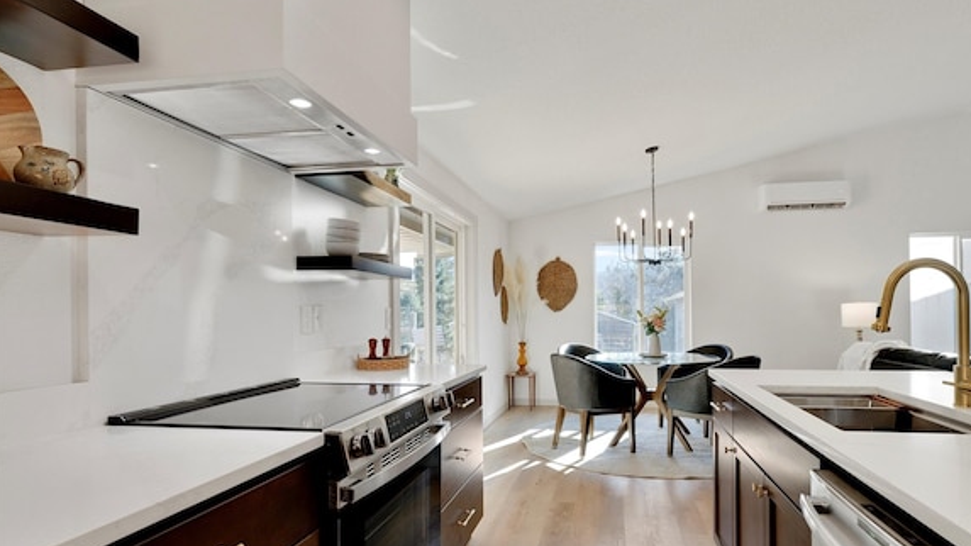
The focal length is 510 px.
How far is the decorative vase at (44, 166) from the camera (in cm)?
99.2
